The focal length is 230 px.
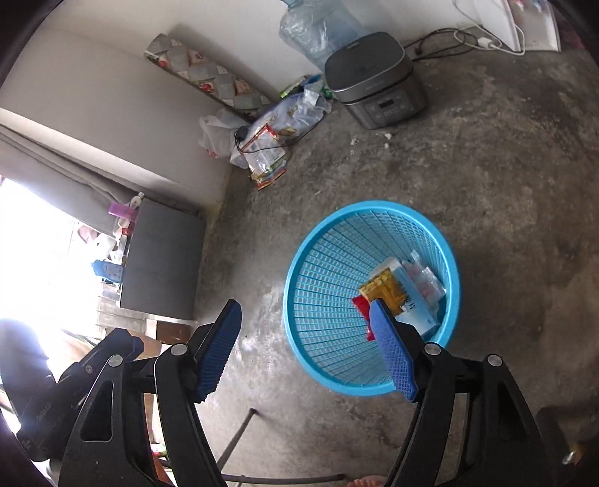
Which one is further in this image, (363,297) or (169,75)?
(169,75)

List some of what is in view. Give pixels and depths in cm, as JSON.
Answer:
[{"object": "grey cabinet", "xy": [161, 262], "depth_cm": 95.6}]

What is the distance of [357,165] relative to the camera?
24.51 inches

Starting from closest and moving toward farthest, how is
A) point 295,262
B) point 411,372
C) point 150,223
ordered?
point 411,372 < point 295,262 < point 150,223

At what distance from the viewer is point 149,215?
937 millimetres

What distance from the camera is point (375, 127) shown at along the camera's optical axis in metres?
0.606

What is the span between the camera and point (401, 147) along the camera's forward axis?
1.768ft

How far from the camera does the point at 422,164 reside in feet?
1.600

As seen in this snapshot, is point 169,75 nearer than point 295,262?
No

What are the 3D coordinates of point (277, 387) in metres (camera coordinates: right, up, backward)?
(-0.087, -0.417, -0.590)

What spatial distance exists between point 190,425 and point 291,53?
1222mm

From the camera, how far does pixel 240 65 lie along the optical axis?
2.856 ft

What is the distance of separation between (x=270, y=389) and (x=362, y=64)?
963 millimetres

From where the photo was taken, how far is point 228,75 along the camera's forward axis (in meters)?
0.853

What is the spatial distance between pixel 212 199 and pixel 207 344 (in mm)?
1185

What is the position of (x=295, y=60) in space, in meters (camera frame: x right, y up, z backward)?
(-0.056, 0.899, -0.843)

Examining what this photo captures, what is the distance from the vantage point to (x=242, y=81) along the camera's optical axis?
0.912m

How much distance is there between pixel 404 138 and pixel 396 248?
334 millimetres
